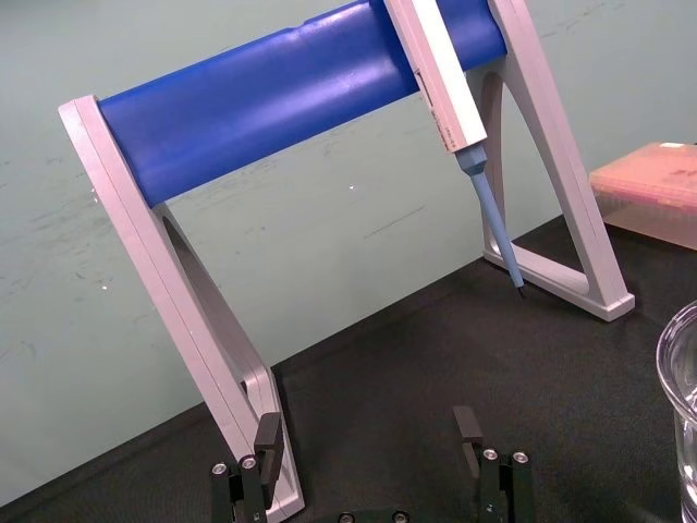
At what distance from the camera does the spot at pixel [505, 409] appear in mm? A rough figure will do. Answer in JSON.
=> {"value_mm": 283}
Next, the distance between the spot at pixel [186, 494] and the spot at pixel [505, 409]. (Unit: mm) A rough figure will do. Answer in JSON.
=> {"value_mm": 238}
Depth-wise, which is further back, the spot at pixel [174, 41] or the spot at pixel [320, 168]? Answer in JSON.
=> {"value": "spot at pixel [320, 168]"}
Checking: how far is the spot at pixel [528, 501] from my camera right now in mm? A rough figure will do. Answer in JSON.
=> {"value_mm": 132}
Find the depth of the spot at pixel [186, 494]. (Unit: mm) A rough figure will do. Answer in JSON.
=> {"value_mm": 317}
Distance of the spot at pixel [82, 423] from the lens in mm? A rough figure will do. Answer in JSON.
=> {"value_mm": 719}
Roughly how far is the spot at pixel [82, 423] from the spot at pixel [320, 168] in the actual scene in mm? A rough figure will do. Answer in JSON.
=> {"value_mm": 583}
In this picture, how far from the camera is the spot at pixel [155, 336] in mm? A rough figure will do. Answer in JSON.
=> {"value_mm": 677}
